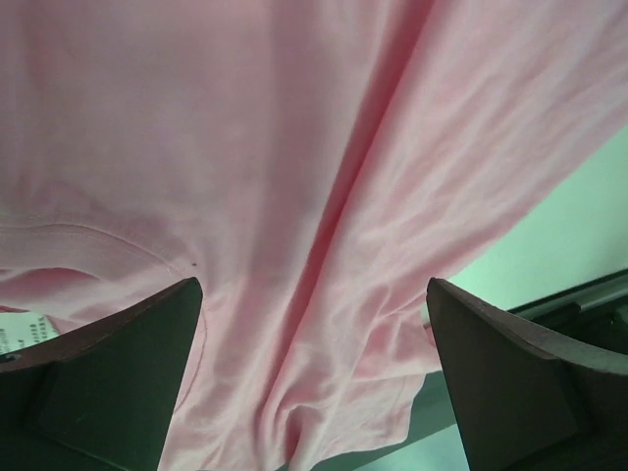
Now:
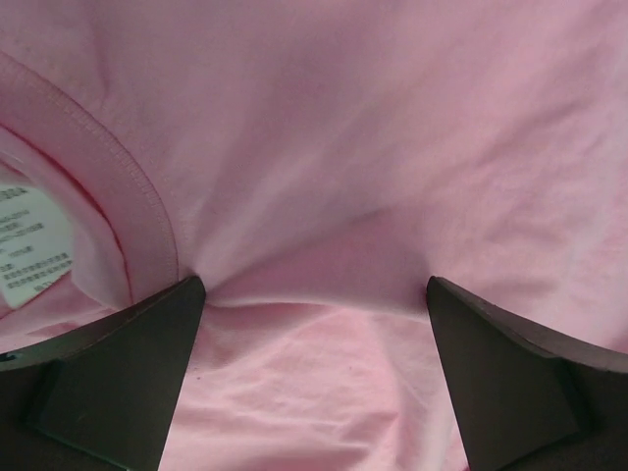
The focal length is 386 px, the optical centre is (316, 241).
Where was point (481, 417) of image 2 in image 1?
on the gripper
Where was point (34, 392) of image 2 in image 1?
on the gripper
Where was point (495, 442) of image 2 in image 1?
on the gripper
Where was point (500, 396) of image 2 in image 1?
on the gripper
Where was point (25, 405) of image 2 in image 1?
on the gripper
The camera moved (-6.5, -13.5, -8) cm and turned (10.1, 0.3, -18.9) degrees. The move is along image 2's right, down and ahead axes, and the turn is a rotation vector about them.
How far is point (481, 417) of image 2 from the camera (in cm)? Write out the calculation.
Same point in image 1: it moves with the camera, so can't triangulate
Estimated depth ≈ 10.2 cm
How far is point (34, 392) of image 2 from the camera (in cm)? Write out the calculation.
Same point in image 1: it moves with the camera, so can't triangulate
Estimated depth ≈ 6.3 cm
